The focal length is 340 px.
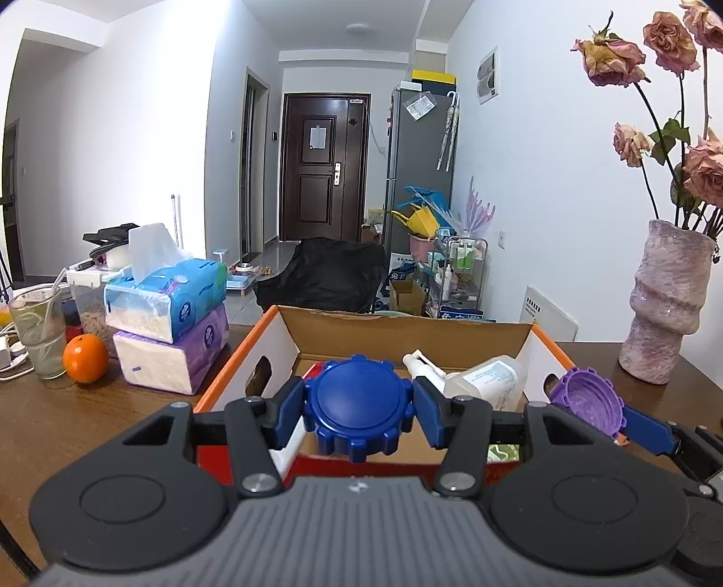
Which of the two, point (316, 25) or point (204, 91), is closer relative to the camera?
point (204, 91)

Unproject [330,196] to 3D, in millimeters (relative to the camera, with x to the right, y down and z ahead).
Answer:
(-404, -1424, 4442)

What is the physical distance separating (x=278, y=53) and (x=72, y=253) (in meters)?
3.467

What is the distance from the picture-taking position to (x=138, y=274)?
0.970ft

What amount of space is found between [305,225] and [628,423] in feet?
15.304

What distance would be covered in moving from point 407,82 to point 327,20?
1333mm

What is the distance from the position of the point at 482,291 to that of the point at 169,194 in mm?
2414

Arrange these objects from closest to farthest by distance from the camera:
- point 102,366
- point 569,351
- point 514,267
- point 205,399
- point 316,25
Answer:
1. point 205,399
2. point 102,366
3. point 569,351
4. point 514,267
5. point 316,25

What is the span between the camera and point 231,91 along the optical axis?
8.058ft

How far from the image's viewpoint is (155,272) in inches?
12.62

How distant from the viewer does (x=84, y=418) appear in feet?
0.838

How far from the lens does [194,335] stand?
33.9cm

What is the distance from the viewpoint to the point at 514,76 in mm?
1369

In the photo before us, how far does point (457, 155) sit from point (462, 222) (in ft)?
2.154

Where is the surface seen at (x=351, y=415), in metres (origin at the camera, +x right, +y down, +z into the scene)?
(-0.004, 0.045, 0.127)

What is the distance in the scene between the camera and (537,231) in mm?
1301

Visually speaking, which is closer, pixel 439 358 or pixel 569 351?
pixel 439 358

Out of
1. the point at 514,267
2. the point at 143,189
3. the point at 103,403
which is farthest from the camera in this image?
the point at 143,189

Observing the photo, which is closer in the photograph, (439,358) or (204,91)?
(439,358)

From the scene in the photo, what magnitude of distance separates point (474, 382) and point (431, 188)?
9.002 feet

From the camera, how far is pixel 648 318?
0.363m

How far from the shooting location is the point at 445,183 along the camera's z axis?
9.002 ft

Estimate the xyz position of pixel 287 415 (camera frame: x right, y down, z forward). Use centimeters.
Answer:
(-2.5, 3.9, 10.8)
